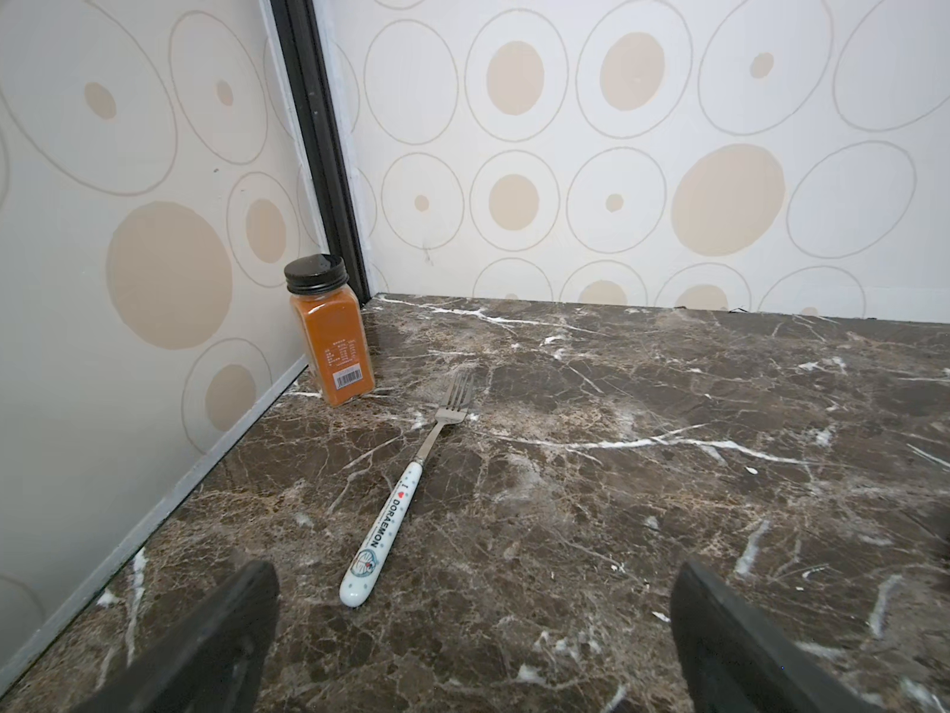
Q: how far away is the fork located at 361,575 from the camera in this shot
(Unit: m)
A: The fork located at 361,575 sits about 0.203 m away.
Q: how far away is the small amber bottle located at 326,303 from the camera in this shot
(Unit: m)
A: The small amber bottle located at 326,303 sits about 0.289 m away.
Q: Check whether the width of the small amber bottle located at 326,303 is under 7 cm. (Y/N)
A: Y
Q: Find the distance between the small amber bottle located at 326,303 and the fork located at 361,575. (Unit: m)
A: roughly 0.172 m
